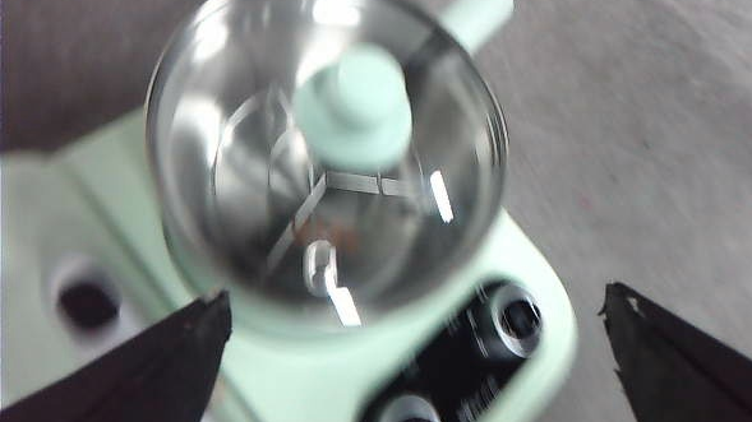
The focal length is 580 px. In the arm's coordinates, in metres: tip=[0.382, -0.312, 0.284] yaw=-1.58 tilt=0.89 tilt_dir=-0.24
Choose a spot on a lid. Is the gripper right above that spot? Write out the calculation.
Lid: at (257, 165)
Where the gripper would land: (316, 406)
Gap right in the image ≈ -0.042 m
Gap up in the image ≈ 0.089 m
Image right, in the arm's axes = (cos(yaw), sin(yaw)) = (cos(-1.58), sin(-1.58)) = (-0.009, -1.000)
Image up, in the arm's axes = (-sin(yaw), cos(yaw)) = (1.000, -0.009)
Move = gap right · image right + gap up · image up = -0.042 · (-0.009, -1.000) + 0.089 · (1.000, -0.009) = (0.089, 0.041) m
New position = tip + move = (0.382, -0.312) + (0.089, 0.041) = (0.471, -0.271) m
Distance to move = √(0.089² + 0.041²) = 0.098 m
Lined up (within 0.02 m)? 0.098 ≥ 0.02, so no
